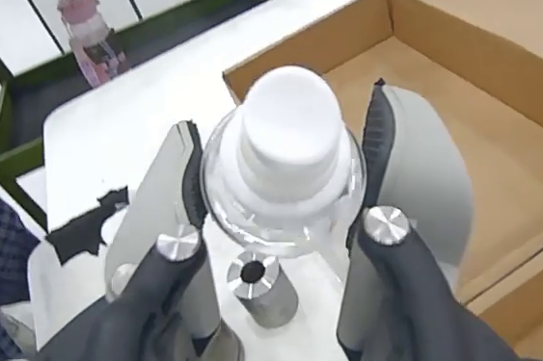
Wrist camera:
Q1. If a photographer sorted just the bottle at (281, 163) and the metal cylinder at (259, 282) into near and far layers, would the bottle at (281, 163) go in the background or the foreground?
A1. The foreground

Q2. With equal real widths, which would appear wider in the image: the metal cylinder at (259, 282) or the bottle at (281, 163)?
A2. The bottle

